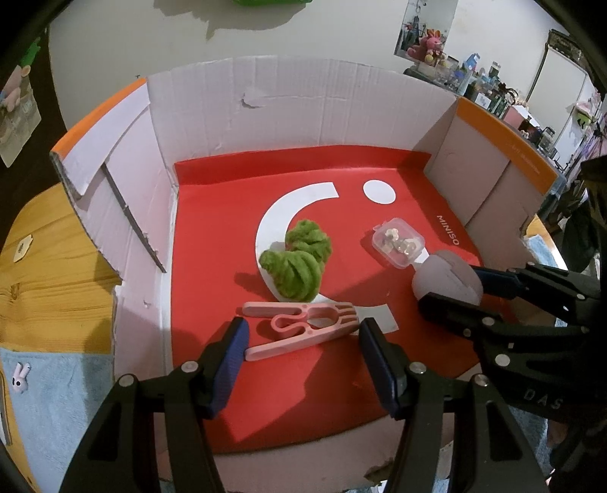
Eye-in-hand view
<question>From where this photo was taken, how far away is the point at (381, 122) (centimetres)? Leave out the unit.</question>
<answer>17.7</answer>
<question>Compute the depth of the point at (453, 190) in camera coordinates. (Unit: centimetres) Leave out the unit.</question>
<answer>20.2</answer>
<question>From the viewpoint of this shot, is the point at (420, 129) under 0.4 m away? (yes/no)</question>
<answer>Yes</answer>
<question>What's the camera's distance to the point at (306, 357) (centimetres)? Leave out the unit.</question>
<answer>11.9</answer>
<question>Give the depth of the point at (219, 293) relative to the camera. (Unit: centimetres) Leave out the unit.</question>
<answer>13.6</answer>
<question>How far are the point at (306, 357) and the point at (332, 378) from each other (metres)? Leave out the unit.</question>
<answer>0.018</answer>
